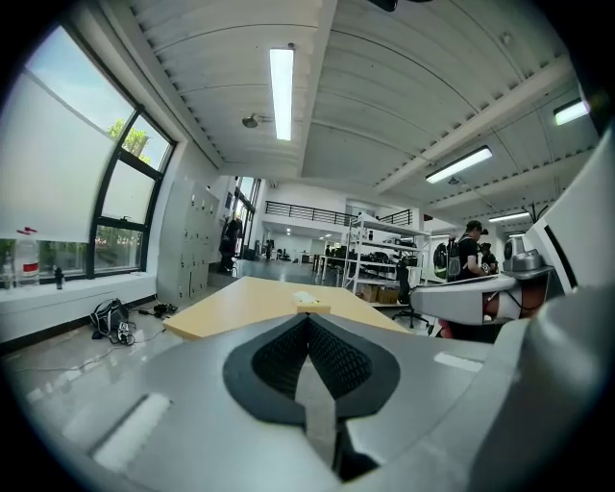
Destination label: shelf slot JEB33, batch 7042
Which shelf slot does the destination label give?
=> Shelf slot JEB33
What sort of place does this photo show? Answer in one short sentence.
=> It shows a large indoor workshop or lab space.
So how far away from us is the surface at (223, 269) in this picture (m)? Use a full sentence.
=> The surface at (223, 269) appears at a camera distance of 3.13 meters.
depth from camera for the spot at pixel (307, 304)
[m] Use a full sentence.
=> Looking through the camera, the spot at pixel (307, 304) is about 0.60 meters away.
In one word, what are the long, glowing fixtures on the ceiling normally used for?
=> Lighting
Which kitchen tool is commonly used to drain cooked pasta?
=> A colander
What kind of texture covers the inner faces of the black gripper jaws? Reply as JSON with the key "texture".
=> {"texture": "grid-like"}
Determine the additional camera distance of the surface at (211, 201) over the surface at (310, 291). [m] Use a full sentence.
=> Subtracting the depth of the surface at (310, 291) from that of the surface at (211, 201) gives 1.07 meters.
How far does the camera sit from the surface at (360, 112) (m)? Use a full sentence.
=> The range from the camera to the surface at (360, 112) is 1.35 meters.
